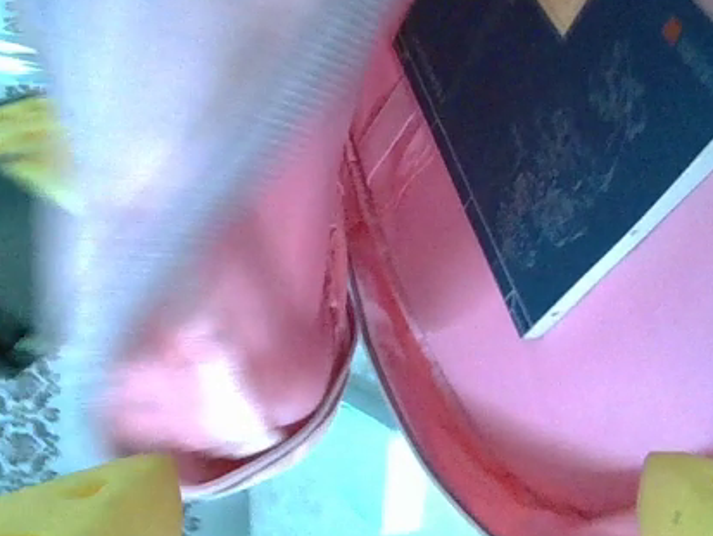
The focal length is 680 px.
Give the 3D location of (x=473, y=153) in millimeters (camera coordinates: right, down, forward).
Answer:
(50, -49, 284)

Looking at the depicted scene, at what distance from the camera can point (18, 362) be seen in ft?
0.69

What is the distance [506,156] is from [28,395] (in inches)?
23.71

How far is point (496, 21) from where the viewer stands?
0.880ft

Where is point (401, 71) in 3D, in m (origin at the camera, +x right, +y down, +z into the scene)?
(0.023, -0.102, 0.344)

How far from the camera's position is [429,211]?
1.054ft

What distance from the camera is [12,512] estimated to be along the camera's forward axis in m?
0.08

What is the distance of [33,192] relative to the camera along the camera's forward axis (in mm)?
182

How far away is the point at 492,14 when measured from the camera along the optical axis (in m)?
0.27

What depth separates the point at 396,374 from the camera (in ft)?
1.06

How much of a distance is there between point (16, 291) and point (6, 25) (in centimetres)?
68.3

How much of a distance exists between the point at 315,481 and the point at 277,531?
110mm

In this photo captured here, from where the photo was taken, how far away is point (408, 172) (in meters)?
0.34

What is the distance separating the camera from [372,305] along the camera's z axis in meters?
0.34

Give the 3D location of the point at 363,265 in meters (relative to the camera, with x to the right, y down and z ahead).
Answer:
(0.004, -0.002, 0.348)
